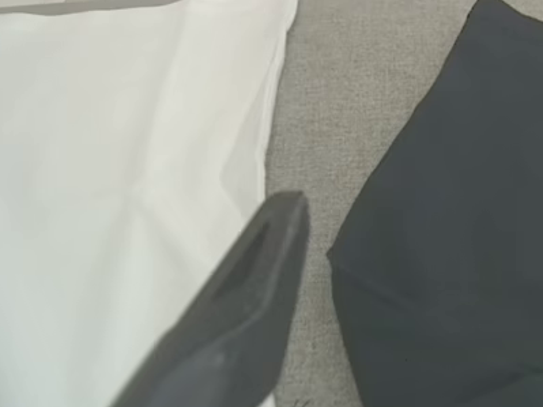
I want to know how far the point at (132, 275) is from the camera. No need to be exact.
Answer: 0.23 metres
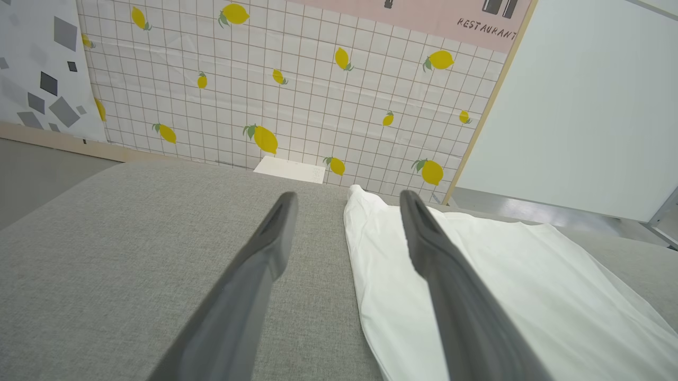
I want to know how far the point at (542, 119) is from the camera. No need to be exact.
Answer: 0.94 metres
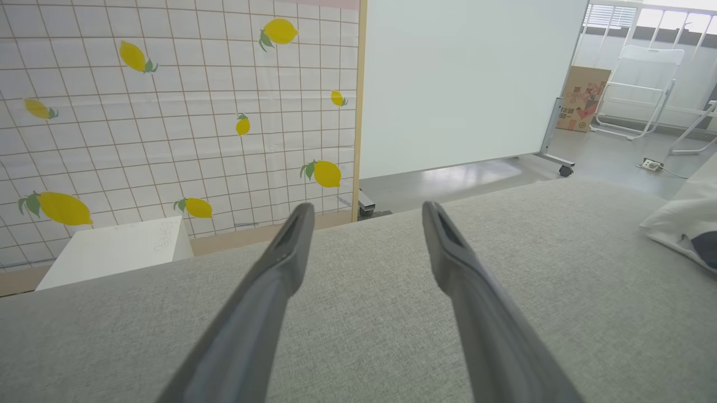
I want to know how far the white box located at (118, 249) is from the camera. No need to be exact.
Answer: 0.54 metres
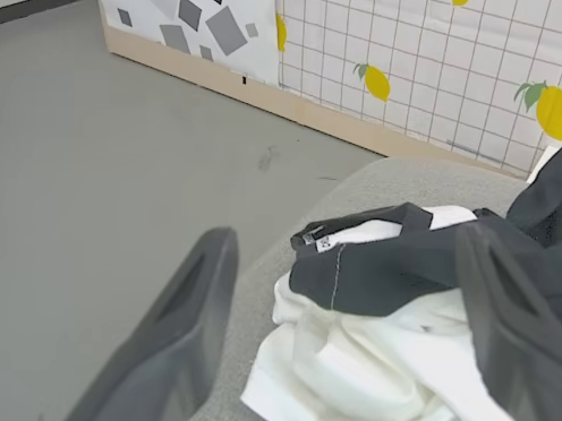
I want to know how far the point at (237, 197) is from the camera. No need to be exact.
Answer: 1.04 metres
